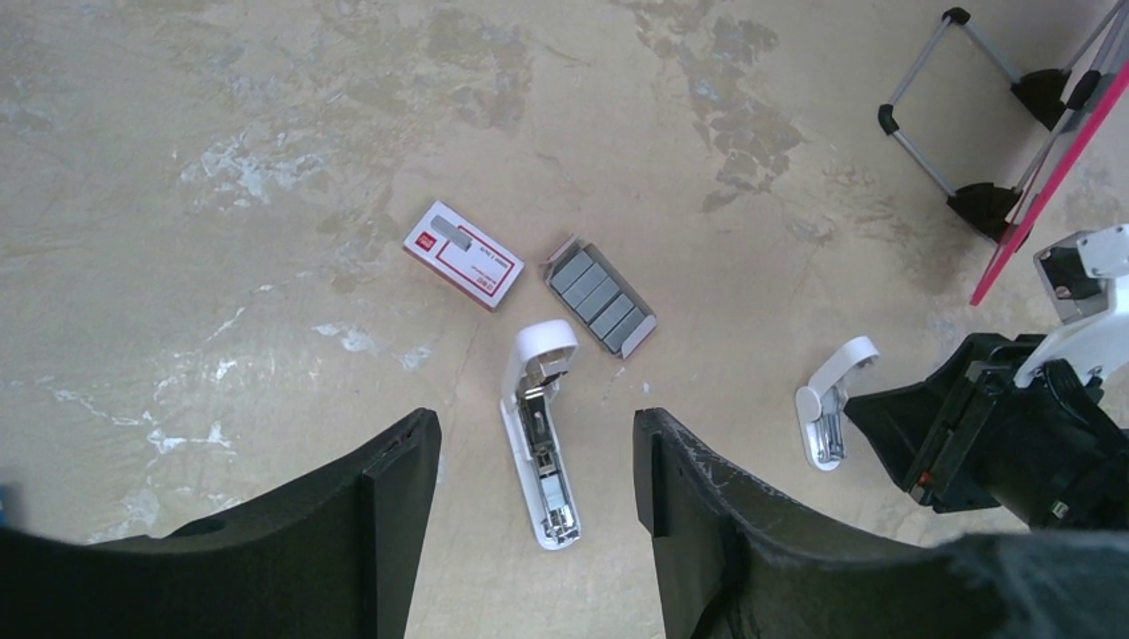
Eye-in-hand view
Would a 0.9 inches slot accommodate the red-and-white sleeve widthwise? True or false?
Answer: false
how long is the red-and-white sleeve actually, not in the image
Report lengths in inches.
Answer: roughly 2.7 inches
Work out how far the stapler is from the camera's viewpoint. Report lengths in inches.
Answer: roughly 13.5 inches
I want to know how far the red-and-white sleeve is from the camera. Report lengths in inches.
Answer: roughly 14.1 inches
